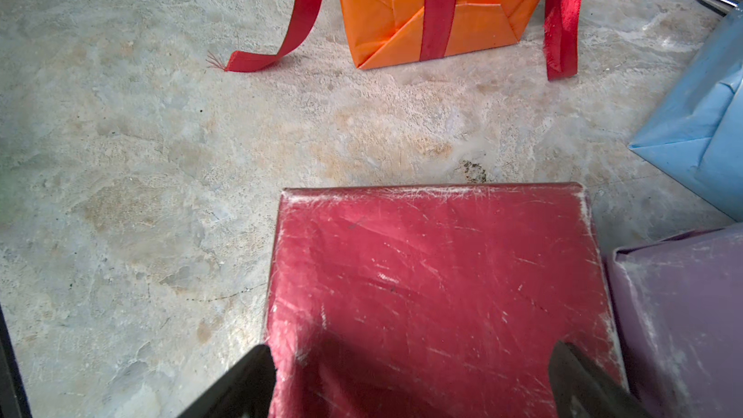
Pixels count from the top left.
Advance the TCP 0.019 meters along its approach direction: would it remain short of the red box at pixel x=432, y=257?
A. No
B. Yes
B.
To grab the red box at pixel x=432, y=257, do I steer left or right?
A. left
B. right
B.
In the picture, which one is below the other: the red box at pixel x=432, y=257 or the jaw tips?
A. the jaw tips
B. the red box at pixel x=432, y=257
A.
